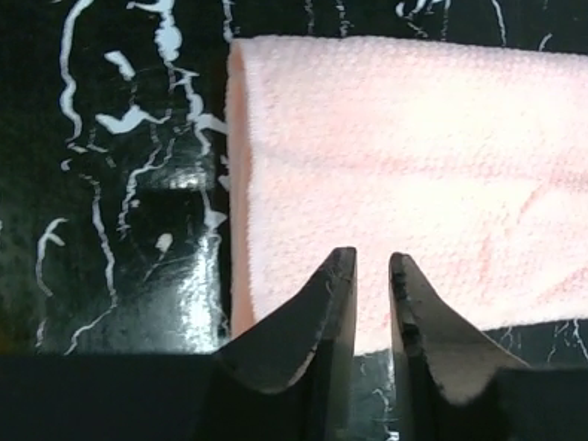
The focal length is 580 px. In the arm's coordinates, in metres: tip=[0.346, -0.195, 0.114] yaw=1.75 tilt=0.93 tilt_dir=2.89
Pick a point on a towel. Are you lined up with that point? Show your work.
Towel: at (518, 172)
Spot straight below the gripper: (273, 234)
Gap right in the image ≈ 0.126 m
Gap up in the image ≈ 0.023 m
Image right, in the arm's axes = (cos(yaw), sin(yaw)) = (cos(1.75), sin(1.75)) = (-0.178, 0.984)
Image up, in the arm's axes = (-sin(yaw), cos(yaw)) = (-0.984, -0.178)
Move = gap right * image right + gap up * image up = 0.126 * (-0.178, 0.984) + 0.023 * (-0.984, -0.178) = (-0.045, 0.120) m
Goal = tip + move = (0.346, -0.195) + (-0.045, 0.120) = (0.301, -0.075) m
Length of the move = sqrt((-0.045)^2 + 0.120^2) = 0.128 m
Lined up (within 0.02 m)? 0.128 >= 0.02, so no
